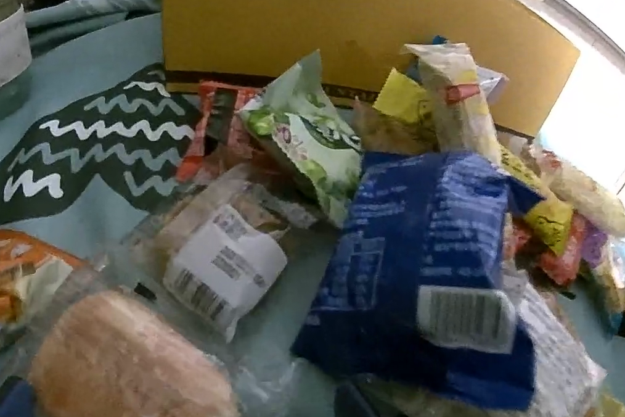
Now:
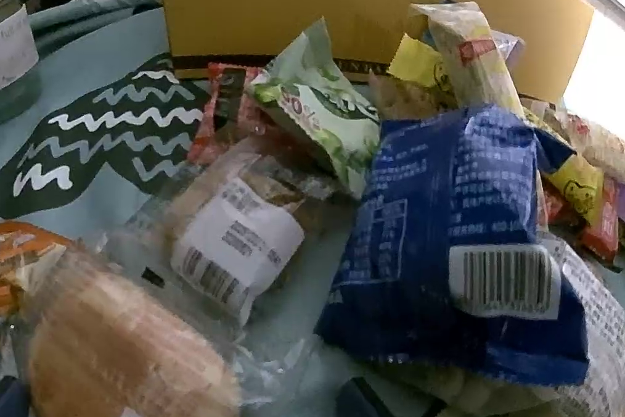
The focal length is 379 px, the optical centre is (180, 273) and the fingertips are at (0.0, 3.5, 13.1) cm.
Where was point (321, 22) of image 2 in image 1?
[316, 54]
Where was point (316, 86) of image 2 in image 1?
[305, 114]
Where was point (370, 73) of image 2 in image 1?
[355, 99]
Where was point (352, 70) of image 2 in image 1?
[339, 95]
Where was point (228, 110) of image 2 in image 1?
[218, 130]
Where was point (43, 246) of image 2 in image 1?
[39, 257]
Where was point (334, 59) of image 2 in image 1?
[323, 85]
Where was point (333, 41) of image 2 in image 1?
[324, 68]
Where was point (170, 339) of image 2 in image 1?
[185, 357]
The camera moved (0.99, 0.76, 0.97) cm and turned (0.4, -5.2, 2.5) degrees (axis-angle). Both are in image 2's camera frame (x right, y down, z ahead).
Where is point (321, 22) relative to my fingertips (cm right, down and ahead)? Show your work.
Match in image 1: (316, 54)
Lens distortion: too large to triangulate
Depth by eye ~ 14.9 cm
Right of the camera ~ 7.0 cm
Down from the camera ~ -12.5 cm
Offset = (right, down, depth) - fingertips = (7.0, -12.5, 14.9) - (0.0, 3.5, 13.1) = (7.0, -16.0, 1.8) cm
If I closed now, would that point be between the fingertips? no
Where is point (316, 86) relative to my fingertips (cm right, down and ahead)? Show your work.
Match in image 1: (305, 114)
Lens distortion: too large to triangulate
Depth by eye ~ 16.2 cm
Right of the camera ~ 6.7 cm
Down from the camera ~ -9.2 cm
Offset = (right, down, depth) - fingertips = (6.7, -9.2, 16.2) - (0.0, 3.5, 13.1) = (6.7, -12.7, 3.1) cm
If I closed now, would that point be between the fingertips? no
